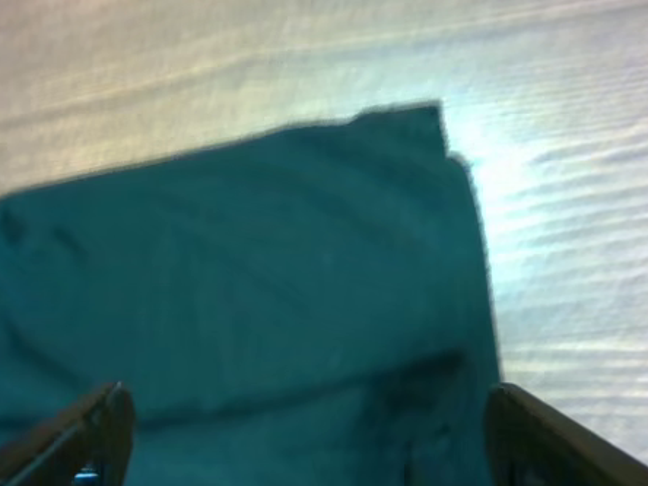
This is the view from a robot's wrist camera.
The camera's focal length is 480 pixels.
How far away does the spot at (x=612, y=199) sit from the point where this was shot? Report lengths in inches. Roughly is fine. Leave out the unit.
11
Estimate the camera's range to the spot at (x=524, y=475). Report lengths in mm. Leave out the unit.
82
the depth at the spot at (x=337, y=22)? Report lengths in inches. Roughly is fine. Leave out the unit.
13
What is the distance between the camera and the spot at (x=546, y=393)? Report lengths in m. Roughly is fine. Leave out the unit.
0.28
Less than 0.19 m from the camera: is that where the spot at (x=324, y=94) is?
Nope
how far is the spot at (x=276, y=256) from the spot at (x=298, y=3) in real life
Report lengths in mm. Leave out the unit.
185
